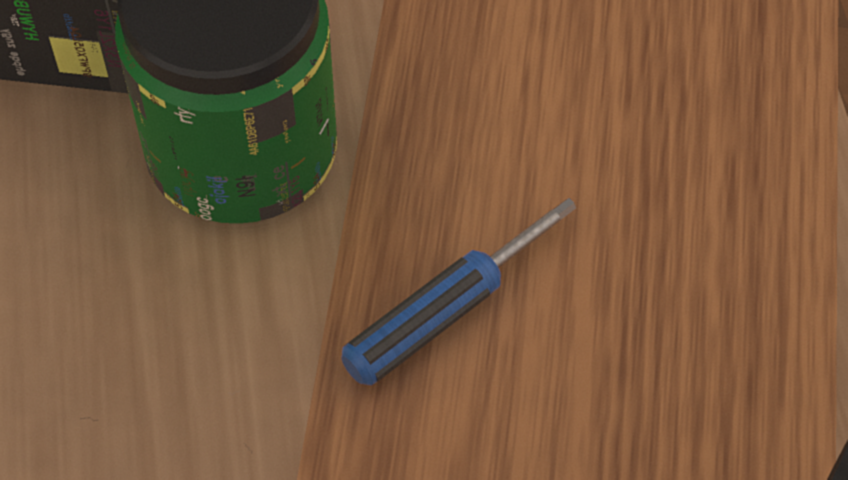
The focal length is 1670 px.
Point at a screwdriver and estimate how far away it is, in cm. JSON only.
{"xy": [436, 305], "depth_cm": 71.5}
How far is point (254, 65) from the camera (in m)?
0.667
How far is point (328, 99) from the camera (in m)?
0.729
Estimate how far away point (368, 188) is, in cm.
77.0
